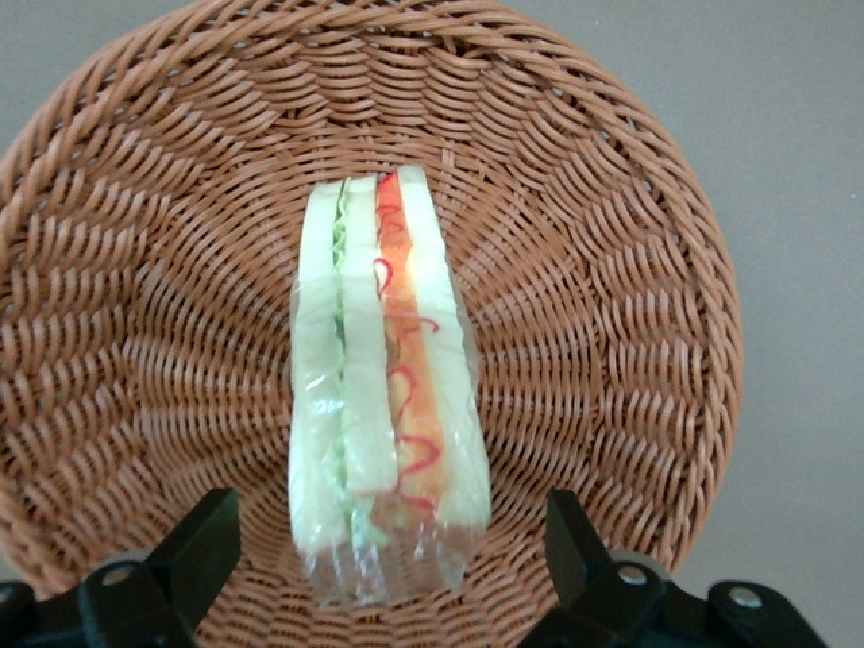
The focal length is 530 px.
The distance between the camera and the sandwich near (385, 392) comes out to one hundred thirty-seven millimetres.
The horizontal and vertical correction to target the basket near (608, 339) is ninety-one millimetres right and thirty-five millimetres up.
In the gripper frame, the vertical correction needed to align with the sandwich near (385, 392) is forty millimetres up.
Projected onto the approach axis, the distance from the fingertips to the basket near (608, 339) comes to eighty-two millimetres.
